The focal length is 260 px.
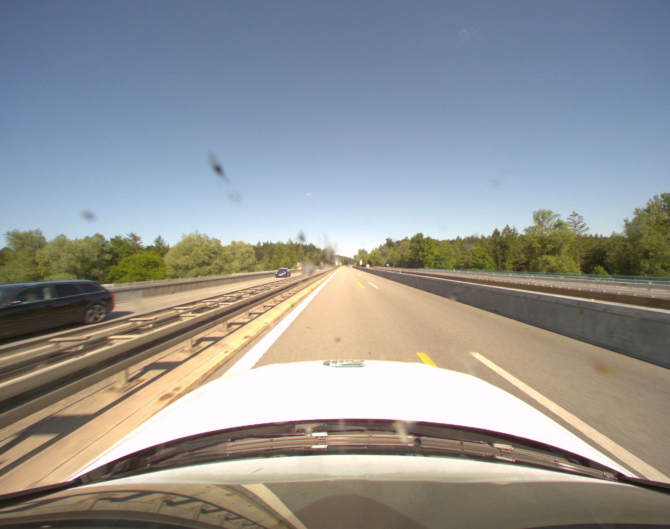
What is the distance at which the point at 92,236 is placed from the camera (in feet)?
220

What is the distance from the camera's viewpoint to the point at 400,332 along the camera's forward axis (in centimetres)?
557

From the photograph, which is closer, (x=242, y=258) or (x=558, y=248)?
(x=242, y=258)

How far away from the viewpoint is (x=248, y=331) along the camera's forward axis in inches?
216

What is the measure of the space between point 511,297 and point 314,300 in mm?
6862

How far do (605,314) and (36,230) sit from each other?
88630 millimetres

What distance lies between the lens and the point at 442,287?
12.1 m

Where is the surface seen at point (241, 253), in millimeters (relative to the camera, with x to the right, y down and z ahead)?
(-22144, -2518, 61397)

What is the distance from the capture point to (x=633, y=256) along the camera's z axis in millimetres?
64362

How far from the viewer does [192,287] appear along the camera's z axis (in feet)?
64.2

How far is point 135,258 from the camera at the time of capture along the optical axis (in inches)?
2397

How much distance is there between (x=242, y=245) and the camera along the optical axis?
211 feet

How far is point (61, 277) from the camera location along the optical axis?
5181cm

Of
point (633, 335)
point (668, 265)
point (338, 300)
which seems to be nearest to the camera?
point (633, 335)

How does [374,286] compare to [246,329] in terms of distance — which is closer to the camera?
[246,329]

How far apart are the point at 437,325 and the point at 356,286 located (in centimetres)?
1142

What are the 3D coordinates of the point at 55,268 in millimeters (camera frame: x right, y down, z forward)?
(-55549, 787, 52275)

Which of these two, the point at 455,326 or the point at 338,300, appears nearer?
the point at 455,326

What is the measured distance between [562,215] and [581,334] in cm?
8792

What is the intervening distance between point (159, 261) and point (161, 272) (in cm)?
446

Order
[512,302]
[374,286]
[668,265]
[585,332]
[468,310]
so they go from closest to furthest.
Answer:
[585,332], [512,302], [468,310], [374,286], [668,265]

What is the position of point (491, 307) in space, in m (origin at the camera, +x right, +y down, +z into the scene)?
(4.94, 1.34, 7.98)

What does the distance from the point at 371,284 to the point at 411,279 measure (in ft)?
9.36
